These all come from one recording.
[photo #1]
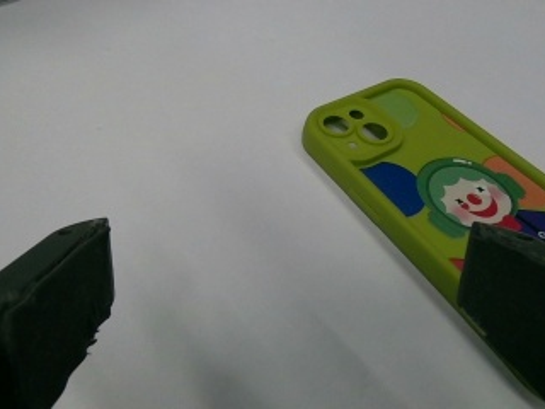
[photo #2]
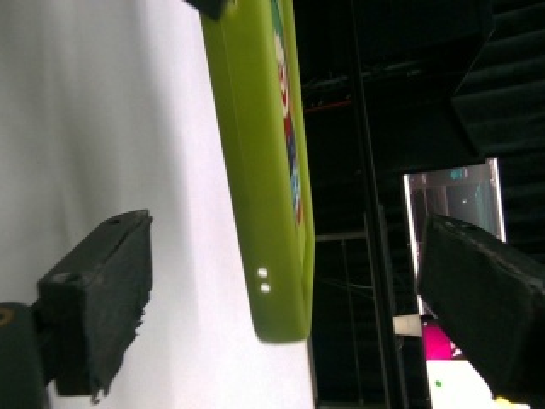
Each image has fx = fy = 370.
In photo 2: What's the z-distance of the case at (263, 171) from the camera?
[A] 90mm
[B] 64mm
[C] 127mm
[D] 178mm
A
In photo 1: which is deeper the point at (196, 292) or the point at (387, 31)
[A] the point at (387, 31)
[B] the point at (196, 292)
A
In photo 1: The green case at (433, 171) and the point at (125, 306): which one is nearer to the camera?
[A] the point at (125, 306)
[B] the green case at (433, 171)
A
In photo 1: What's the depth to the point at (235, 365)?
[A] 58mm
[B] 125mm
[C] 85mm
B
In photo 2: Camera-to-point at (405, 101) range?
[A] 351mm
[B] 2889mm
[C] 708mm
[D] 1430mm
D
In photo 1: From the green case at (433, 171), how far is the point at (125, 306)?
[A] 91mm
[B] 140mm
B
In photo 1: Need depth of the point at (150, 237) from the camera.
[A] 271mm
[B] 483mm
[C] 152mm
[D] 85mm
C
